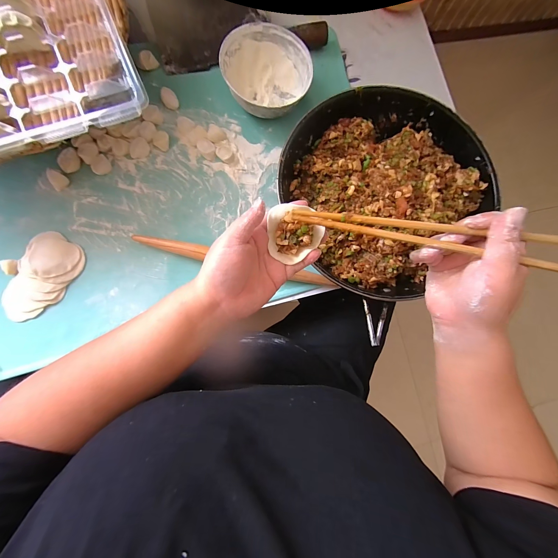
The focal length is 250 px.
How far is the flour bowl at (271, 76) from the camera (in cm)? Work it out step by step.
Endpoints: (266, 22), (266, 119)
Physical size ≈ 16.2 cm
Size in pixels = 119 - 22 = 97 px
Depth = focal length * physical size / size in pixels = 250 * 16.2 / 97 = 41.8 cm
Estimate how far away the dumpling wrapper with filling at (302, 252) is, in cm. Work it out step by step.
Endpoints: (294, 202), (294, 265)
Physical size ≈ 6.5 cm
Size in pixels = 265 - 202 = 63 px
Depth = focal length * physical size / size in pixels = 250 * 6.5 / 63 = 25.8 cm
